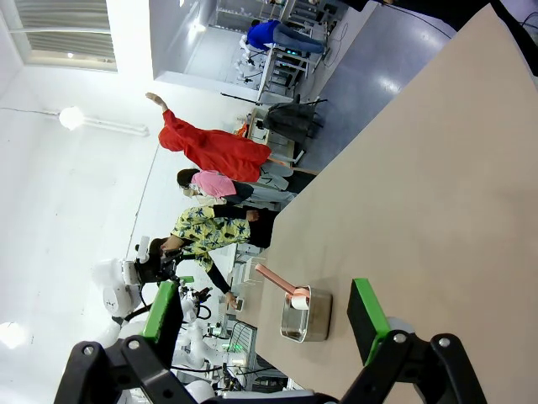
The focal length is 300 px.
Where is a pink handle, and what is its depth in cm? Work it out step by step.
Position in the image: (284, 285)
Edge pixels: (256, 266), (294, 291)
Apparent size = sqrt((294 - 256)^2 + (291 - 266)^2) = 45 px
Actual size: about 10.8 cm
Depth = focal length * actual size / apparent size = 300 * 10.8 / 45 = 72.0 cm
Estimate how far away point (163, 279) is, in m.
0.815
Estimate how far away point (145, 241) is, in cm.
79.5
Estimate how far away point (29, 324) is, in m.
3.408
